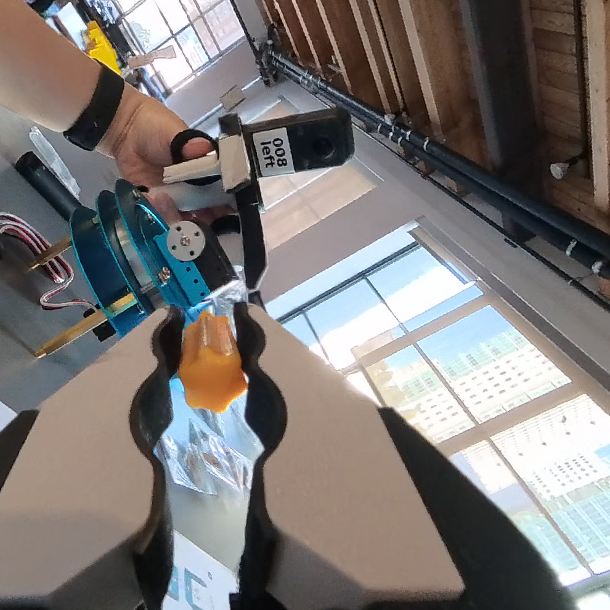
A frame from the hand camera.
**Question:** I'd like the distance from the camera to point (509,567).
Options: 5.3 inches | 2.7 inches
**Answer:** 2.7 inches

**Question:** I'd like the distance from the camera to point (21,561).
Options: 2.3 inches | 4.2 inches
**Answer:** 2.3 inches

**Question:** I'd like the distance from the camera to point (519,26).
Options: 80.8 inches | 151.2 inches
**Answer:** 151.2 inches

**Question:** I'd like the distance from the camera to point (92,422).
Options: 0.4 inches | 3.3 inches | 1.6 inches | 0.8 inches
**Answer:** 3.3 inches

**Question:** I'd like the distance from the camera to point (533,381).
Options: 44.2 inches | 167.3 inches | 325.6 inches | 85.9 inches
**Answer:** 167.3 inches

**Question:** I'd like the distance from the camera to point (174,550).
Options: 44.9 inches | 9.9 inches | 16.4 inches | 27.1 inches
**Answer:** 9.9 inches

